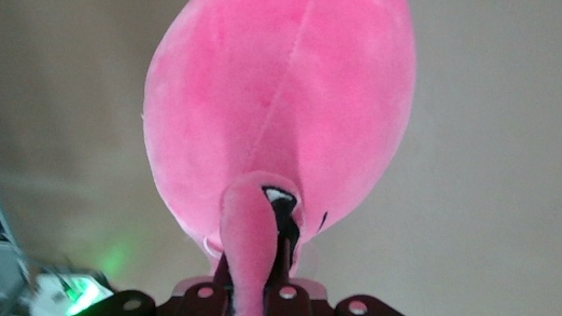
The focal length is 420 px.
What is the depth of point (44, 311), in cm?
84.4
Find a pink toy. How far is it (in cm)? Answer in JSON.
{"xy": [281, 77], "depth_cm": 16.4}
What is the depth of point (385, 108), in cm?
19.6
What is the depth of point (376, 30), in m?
0.195
